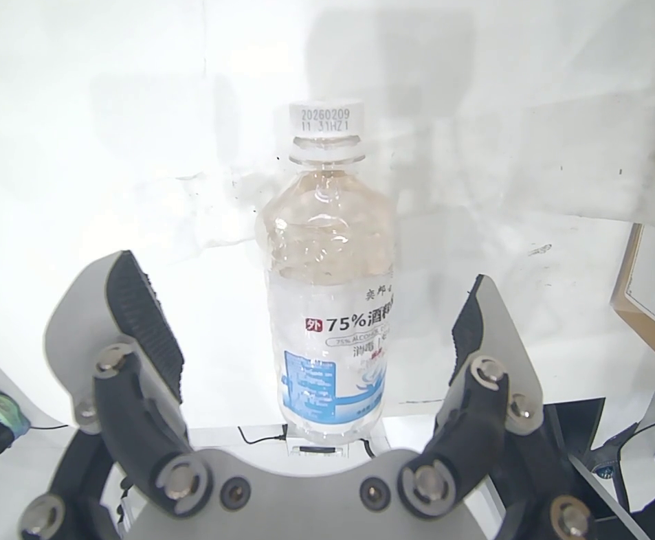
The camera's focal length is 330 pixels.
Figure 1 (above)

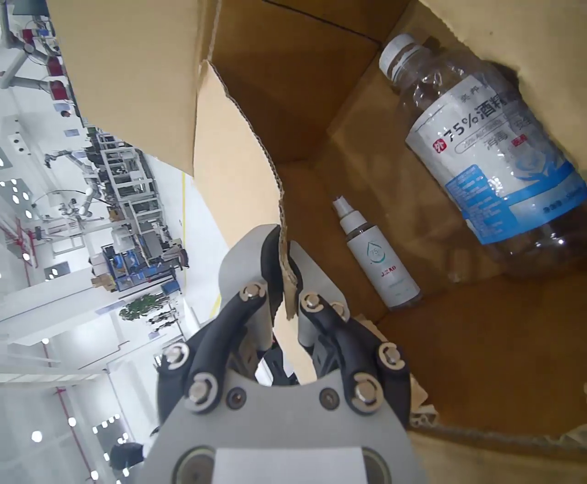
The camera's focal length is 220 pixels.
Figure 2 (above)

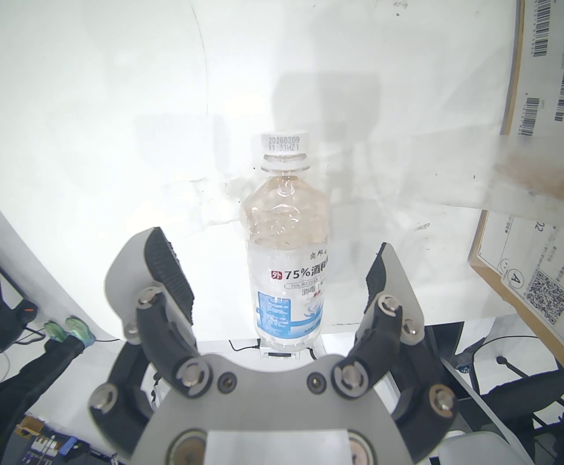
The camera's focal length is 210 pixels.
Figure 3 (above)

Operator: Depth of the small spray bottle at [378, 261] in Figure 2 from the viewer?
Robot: 232 millimeters
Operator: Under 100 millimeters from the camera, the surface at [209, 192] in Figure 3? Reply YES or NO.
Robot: NO
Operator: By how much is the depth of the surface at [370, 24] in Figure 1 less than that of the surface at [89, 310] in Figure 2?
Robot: 4814 millimeters
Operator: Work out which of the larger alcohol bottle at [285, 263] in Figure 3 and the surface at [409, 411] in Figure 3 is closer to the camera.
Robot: the surface at [409, 411] in Figure 3
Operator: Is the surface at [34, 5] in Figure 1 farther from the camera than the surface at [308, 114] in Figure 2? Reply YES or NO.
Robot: NO
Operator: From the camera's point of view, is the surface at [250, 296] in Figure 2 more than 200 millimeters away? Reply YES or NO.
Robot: NO
